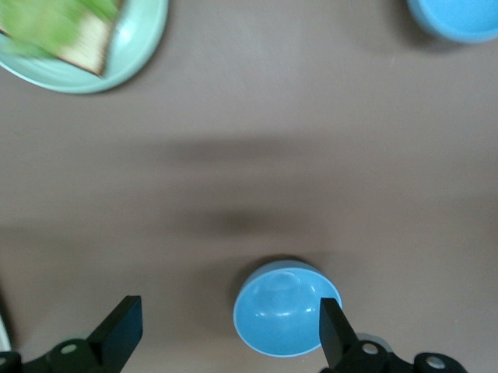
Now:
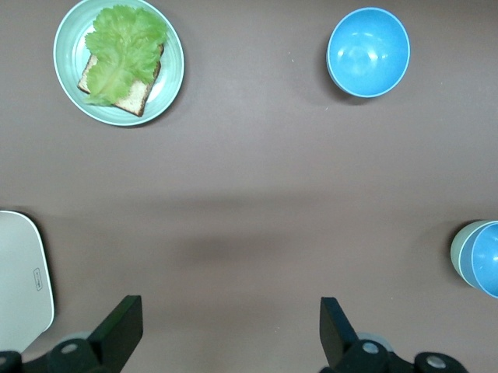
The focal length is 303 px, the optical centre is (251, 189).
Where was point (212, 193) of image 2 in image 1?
[217, 190]
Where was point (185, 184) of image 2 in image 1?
[178, 178]
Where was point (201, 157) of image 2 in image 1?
[199, 138]
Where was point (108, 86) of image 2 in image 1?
[40, 24]
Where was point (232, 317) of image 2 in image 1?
[247, 347]
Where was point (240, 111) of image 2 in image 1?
[259, 66]
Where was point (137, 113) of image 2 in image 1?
[96, 71]
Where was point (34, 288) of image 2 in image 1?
out of view
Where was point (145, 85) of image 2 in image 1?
[102, 22]
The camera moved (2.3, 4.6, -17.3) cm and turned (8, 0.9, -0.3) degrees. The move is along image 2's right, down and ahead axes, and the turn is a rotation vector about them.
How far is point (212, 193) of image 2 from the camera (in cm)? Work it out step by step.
In image 1: (217, 190)
Lens distortion: small
Without the rotation = (217, 190) rotated by (-8, -0.9, 0.3) degrees = (212, 232)
Parallax in y = 232 - 193 = 39 px
Pixels from centre = 232 - 189 = 43 px
Depth = (focal length * move down - pixels from centre * move ahead) / parallax = (303 * 4.6 - 43 * (-17.3)) / 39 = (1393.8 - (-743.9)) / 39 = 2137.7 / 39 = 54.8 cm
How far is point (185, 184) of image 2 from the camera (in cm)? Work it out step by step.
In image 1: (178, 178)
Lens distortion: small
Without the rotation = (178, 178) rotated by (-8, -0.9, 0.3) degrees = (173, 220)
Parallax in y = 220 - 184 = 36 px
Pixels from centre = 220 - 189 = 31 px
Depth = (focal length * move down - pixels from centre * move ahead) / parallax = (303 * 4.6 - 31 * (-17.3)) / 36 = (1393.8 - (-536.3)) / 36 = 1930.1 / 36 = 53.6 cm
